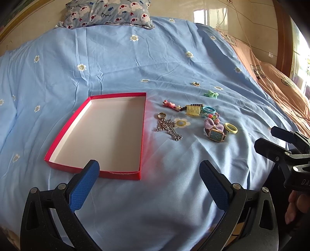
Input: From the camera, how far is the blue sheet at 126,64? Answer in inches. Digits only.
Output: 21.3
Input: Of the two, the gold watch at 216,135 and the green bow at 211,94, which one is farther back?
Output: green bow
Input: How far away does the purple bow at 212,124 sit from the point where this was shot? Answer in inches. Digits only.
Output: 9.5
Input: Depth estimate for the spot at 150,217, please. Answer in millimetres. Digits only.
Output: 131
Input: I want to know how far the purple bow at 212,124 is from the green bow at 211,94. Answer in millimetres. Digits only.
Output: 169
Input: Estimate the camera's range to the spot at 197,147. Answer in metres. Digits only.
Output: 0.218
